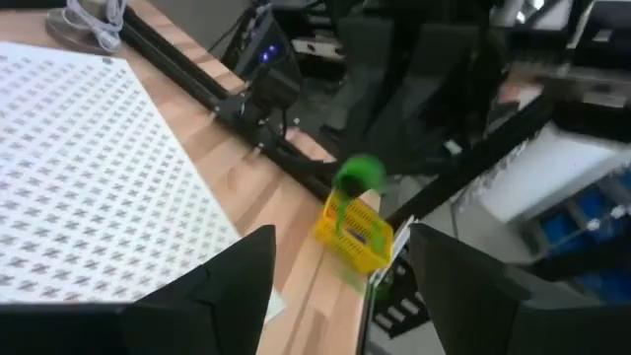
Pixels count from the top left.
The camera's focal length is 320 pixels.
Prompt: Camera distance of the point at (x=52, y=212) in cm? Leave out the unit.
Response: 21.1

Prompt: the depth at the point at (x=34, y=300) in cm? Leave out the unit.
Response: 17.7

Prompt: How far does the point at (x=159, y=262) lie from the point of view of this shot in cm? Leave out the unit.
Response: 23.3

Prompt: The point at (x=95, y=20) vs the point at (x=178, y=157), which is nearer the lens?
Response: point at (x=178, y=157)

Prompt: Next, the distance between the point at (x=178, y=157) and the point at (x=159, y=262). Report lengths in cm. Leave out the unit.
Response: 11.5

